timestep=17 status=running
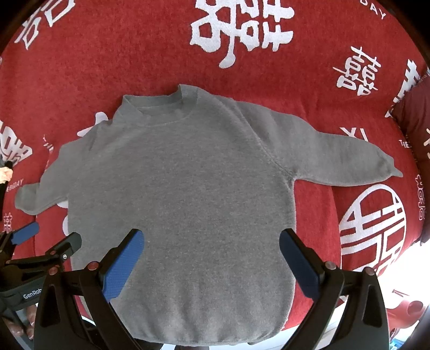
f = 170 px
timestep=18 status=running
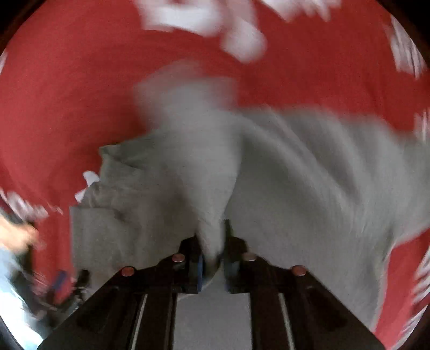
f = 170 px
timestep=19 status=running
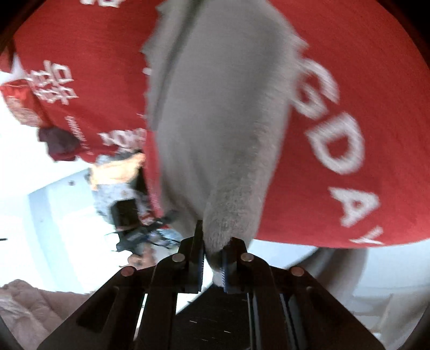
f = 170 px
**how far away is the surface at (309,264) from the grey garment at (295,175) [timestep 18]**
89 mm

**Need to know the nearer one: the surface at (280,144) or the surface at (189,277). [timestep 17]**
the surface at (189,277)

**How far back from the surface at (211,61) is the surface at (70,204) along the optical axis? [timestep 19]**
1951 mm

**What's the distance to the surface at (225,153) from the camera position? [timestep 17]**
288 mm

